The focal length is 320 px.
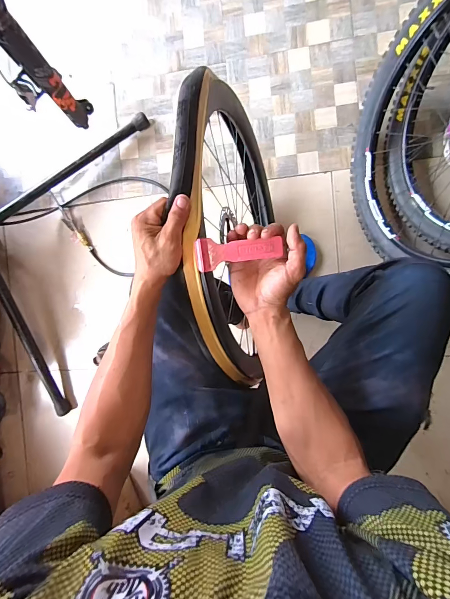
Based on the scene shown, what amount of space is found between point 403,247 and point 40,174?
1223mm

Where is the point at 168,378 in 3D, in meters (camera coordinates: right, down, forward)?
(-0.092, 0.128, 0.521)

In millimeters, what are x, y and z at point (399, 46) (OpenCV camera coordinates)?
(437, -636, 767)

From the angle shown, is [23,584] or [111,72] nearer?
[23,584]

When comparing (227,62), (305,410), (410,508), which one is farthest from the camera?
(227,62)

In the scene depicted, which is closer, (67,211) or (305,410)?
(305,410)

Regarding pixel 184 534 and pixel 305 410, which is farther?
pixel 305 410

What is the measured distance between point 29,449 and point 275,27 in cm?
171.7

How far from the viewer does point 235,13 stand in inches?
38.85

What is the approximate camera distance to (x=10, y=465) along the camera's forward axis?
1.231 metres

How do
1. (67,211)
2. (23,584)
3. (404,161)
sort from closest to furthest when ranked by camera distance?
(23,584), (404,161), (67,211)

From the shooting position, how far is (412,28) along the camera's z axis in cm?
73.3

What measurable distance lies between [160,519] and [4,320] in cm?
119.6

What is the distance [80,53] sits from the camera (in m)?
1.074

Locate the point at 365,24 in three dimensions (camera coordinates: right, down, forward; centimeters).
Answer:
(43.1, -84.3, 93.6)

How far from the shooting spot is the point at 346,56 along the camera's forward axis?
952mm

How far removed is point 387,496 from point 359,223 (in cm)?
79.9

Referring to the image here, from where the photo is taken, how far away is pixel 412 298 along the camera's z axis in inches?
18.62

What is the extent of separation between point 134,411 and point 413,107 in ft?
3.427

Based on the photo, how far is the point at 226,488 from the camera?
14.85 inches

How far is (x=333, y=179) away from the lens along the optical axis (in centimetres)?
98.3

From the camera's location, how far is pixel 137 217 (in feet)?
1.349

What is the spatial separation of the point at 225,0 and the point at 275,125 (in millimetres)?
443
